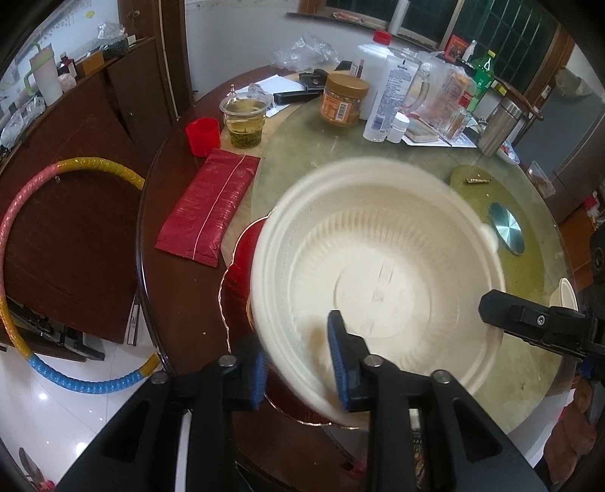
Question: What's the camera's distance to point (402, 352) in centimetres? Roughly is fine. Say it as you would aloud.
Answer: twelve centimetres

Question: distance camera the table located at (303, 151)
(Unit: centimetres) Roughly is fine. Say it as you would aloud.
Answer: thirty-four centimetres

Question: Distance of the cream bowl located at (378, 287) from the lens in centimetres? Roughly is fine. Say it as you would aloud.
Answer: fourteen centimetres

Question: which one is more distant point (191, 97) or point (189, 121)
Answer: point (191, 97)

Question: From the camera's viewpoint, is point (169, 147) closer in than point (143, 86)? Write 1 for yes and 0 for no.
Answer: 1

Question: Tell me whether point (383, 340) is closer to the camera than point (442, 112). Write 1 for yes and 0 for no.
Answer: 1

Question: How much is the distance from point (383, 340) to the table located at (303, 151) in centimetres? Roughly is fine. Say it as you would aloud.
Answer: thirty centimetres

